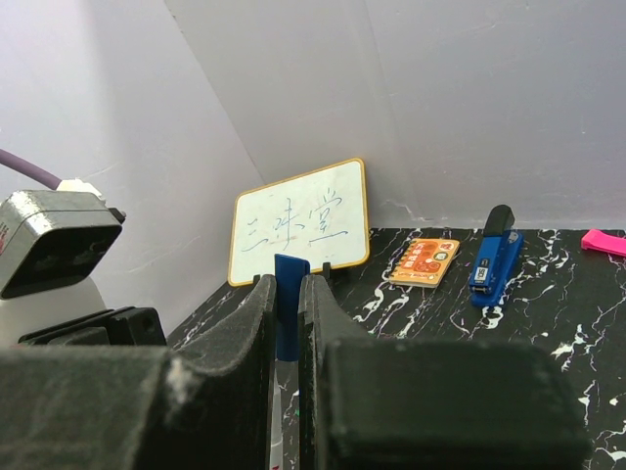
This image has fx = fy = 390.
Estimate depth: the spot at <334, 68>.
Roughly 64.3 cm
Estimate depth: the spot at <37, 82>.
Roughly 63.0 cm
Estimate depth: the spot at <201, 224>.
Roughly 83.9 cm
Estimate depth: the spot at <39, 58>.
Roughly 63.1 cm
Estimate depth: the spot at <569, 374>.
Roughly 36.4 cm
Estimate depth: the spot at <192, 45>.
Roughly 80.6 cm
